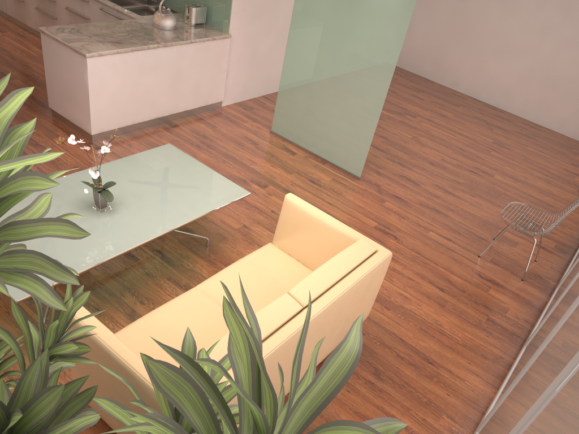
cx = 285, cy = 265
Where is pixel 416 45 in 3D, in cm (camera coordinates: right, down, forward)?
(236, -397, 901)

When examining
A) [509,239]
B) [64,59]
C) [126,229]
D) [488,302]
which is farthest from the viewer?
[509,239]

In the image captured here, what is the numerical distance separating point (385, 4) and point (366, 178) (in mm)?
1762

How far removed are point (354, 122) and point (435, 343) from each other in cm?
266

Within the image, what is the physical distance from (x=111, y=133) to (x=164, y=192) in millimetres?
2049

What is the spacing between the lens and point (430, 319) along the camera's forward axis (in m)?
4.00

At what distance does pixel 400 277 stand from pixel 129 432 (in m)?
2.70

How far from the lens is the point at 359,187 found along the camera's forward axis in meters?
5.46

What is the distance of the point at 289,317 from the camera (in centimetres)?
255

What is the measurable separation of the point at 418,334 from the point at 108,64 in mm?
3784

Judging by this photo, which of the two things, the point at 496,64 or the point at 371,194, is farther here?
the point at 496,64

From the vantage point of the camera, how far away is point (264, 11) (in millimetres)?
6143

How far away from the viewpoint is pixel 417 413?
3250 millimetres

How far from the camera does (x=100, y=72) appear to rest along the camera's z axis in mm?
4766

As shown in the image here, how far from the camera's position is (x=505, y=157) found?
22.7 feet

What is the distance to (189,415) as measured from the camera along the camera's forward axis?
103 cm

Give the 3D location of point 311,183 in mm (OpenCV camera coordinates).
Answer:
(271, -869, 5318)

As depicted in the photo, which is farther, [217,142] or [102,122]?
[217,142]

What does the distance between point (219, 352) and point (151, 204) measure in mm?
1635

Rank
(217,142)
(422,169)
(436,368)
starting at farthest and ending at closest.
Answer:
(422,169), (217,142), (436,368)

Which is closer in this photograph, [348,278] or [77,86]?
[348,278]

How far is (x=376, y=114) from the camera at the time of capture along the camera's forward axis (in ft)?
16.9

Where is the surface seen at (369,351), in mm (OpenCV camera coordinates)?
(602, 622, 3594)
